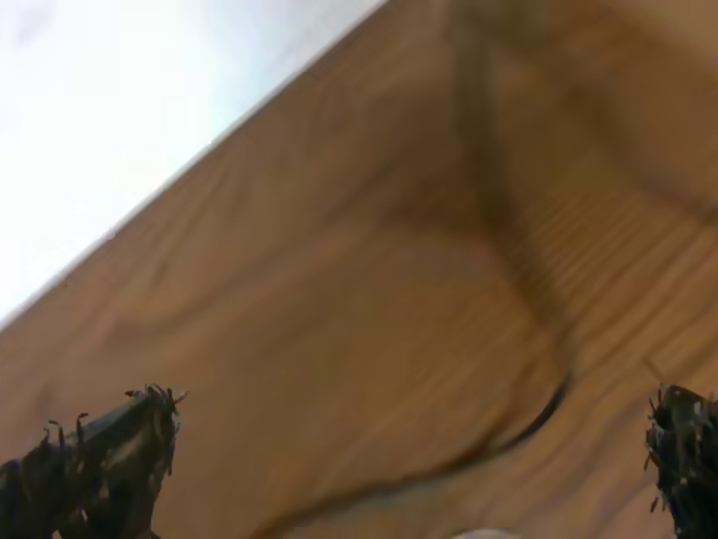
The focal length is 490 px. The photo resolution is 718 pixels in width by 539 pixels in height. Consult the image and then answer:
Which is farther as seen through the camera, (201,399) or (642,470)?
(201,399)

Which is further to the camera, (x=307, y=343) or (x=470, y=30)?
(x=470, y=30)

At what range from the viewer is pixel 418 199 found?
299 mm

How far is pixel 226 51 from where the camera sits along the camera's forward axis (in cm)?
31.4

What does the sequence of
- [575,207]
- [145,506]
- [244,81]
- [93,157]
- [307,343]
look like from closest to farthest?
[145,506] < [575,207] < [307,343] < [93,157] < [244,81]

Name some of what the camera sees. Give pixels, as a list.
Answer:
- blurred black strand [555,404]

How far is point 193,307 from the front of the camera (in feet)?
1.076

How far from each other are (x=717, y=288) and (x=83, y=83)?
0.357m

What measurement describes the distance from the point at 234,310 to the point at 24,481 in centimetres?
25.2

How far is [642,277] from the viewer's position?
0.246 metres

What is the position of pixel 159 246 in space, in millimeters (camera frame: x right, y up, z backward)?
(-139, 16, -351)

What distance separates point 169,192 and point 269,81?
4.24 inches

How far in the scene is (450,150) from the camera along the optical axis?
0.301m

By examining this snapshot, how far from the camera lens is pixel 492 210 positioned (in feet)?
0.925

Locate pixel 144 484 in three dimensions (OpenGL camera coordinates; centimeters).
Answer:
(-3.8, -3.8, -9.0)

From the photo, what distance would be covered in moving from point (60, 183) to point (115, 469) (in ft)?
0.951

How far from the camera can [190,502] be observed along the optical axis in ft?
0.956

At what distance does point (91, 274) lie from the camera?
1.190 feet
